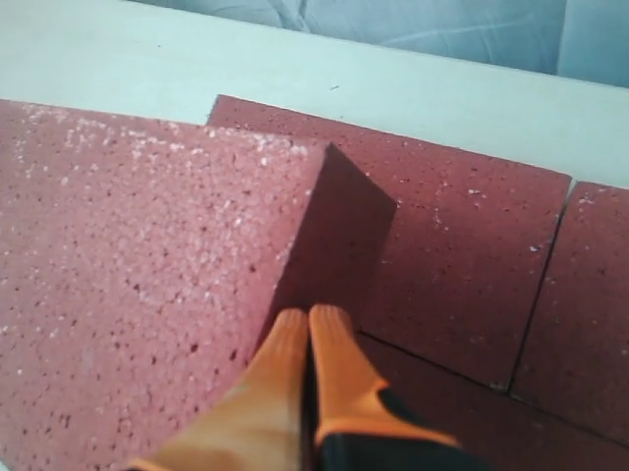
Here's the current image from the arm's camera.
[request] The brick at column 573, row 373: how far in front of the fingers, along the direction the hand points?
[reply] 3.4 inches.
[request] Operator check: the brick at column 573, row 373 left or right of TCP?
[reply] Right.
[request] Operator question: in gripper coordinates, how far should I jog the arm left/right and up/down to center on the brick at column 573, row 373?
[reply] Right by 4.9 inches, then down by 3.1 inches.
